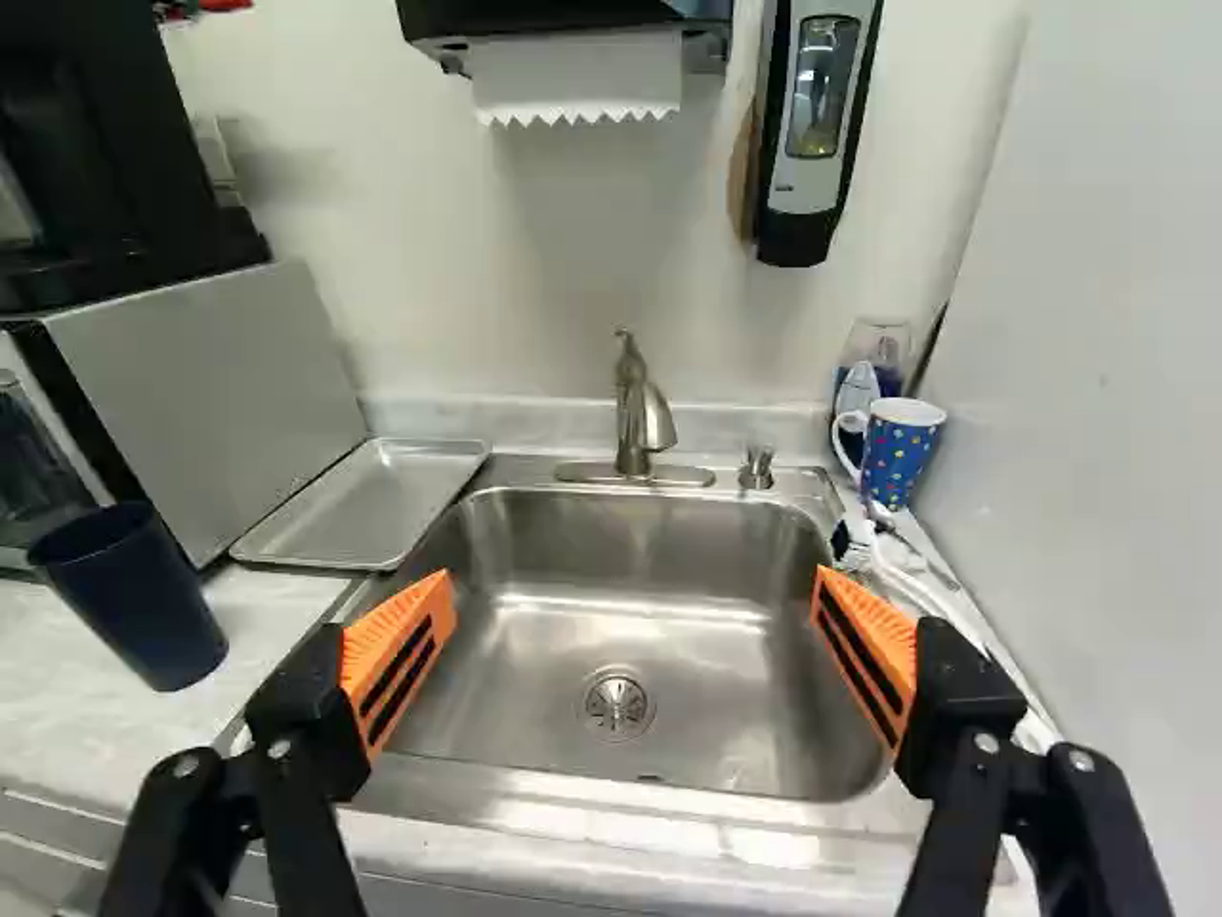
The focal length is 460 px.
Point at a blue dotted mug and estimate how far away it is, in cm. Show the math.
Pixel: (902, 425)
Edge pixels: (859, 487), (900, 398)
Apparent size = sqrt((900 - 859)^2 + (487 - 398)^2) = 98 px
Actual size ≈ 13.0 cm
Depth = focal length * actual size / apparent size = 460 * 13.0 / 98 = 61.0 cm
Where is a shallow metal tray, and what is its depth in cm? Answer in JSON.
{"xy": [363, 516], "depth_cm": 66.2}
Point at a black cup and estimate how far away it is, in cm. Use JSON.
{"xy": [117, 564], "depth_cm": 35.7}
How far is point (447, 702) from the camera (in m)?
0.622
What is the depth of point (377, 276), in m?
0.724
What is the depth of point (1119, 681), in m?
0.327
